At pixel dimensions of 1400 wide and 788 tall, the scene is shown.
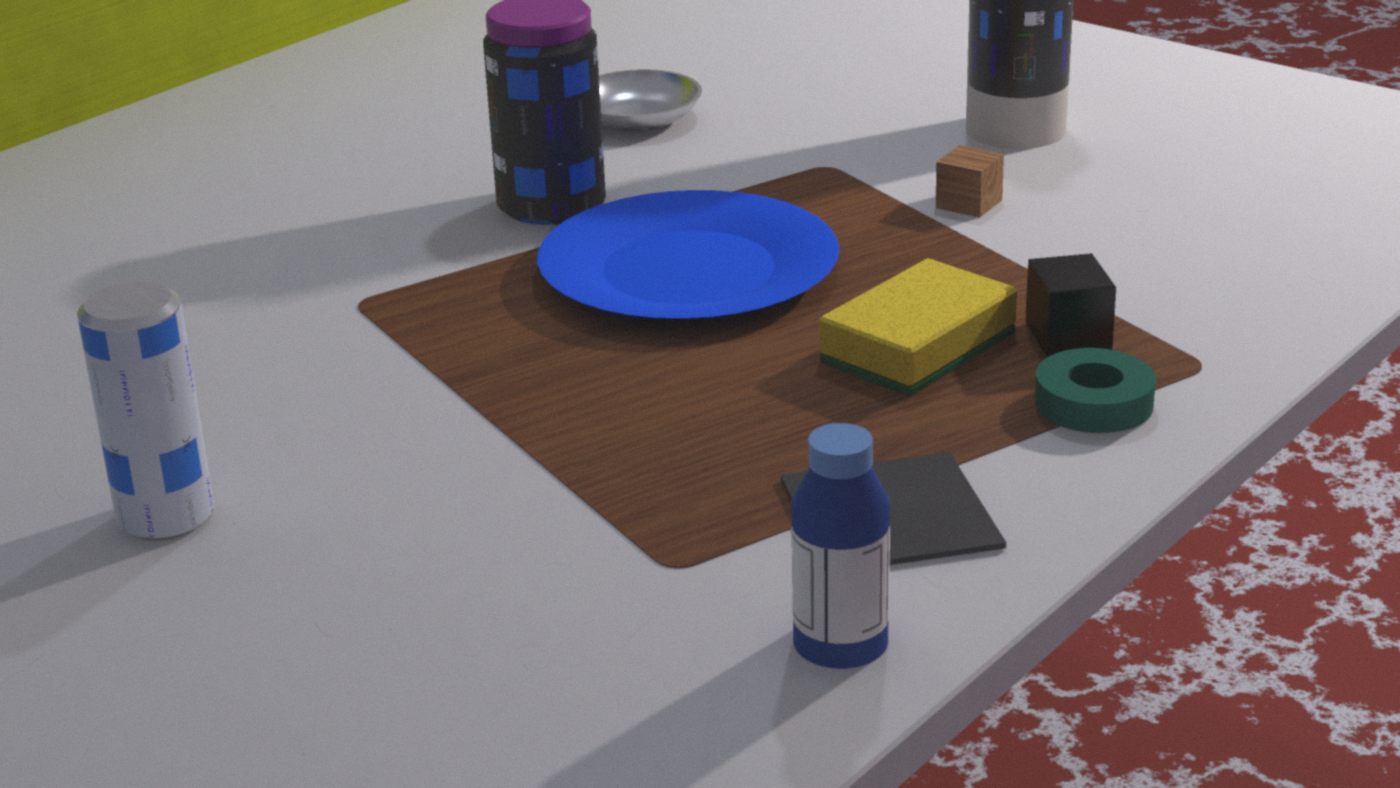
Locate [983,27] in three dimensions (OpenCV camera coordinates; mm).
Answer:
(207, -268, 1594)

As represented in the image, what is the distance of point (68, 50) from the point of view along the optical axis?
170.5 cm

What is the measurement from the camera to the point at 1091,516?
1173 mm

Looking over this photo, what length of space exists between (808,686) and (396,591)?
9.00 inches

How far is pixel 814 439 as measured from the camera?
3.361ft

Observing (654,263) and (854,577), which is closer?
(854,577)

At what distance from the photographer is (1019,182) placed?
1569 millimetres

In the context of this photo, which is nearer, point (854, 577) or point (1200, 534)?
point (854, 577)

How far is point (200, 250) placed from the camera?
151.1 centimetres

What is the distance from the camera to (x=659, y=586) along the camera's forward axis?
1127mm

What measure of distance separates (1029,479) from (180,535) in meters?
0.466

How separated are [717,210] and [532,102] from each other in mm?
148

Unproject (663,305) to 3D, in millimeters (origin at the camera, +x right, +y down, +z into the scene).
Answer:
(-23, -56, 1390)

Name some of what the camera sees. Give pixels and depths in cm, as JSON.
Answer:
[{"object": "can", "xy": [146, 409], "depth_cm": 113.9}, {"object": "sponge", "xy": [917, 326], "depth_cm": 130.4}]

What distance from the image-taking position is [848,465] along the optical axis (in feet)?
3.327

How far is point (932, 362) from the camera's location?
1.299 meters

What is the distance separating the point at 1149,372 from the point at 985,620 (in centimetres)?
25.0
